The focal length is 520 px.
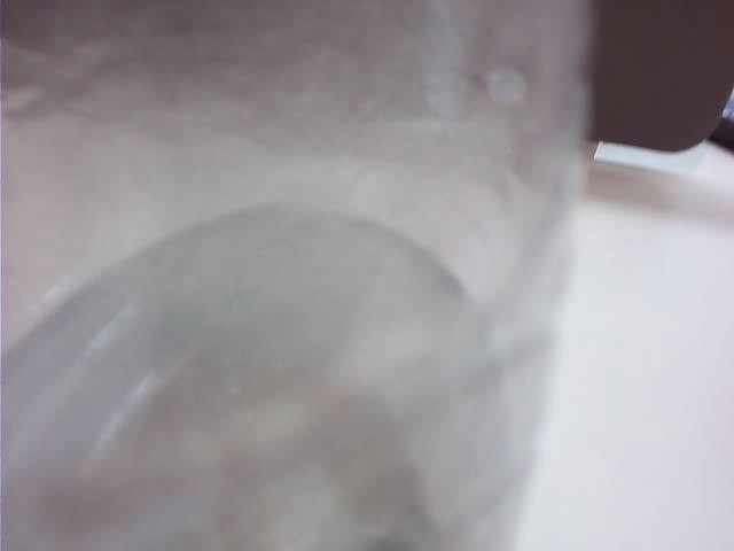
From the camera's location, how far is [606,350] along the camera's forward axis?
0.896 ft

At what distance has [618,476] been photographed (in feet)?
0.68

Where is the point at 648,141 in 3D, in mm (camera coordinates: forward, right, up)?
(478, 251, 120)

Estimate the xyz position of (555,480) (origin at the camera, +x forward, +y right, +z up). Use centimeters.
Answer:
(20.2, 7.0, -7.9)

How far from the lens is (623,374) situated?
259 mm

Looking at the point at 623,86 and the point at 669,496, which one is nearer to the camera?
the point at 669,496

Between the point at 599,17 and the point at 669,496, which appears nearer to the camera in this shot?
the point at 669,496

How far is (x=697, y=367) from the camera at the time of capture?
10.59 inches

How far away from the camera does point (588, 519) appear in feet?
0.62

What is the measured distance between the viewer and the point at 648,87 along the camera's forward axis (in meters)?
0.45

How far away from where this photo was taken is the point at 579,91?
1.521 ft

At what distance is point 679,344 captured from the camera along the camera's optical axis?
28.4 centimetres

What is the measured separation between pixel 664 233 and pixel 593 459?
257 millimetres

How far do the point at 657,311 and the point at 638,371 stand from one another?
0.211 ft

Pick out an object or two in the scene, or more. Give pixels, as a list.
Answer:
- blurred clear bottle (288, 343)

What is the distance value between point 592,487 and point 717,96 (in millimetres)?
397

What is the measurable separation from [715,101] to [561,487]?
0.40 m

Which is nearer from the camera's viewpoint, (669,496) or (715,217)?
(669,496)
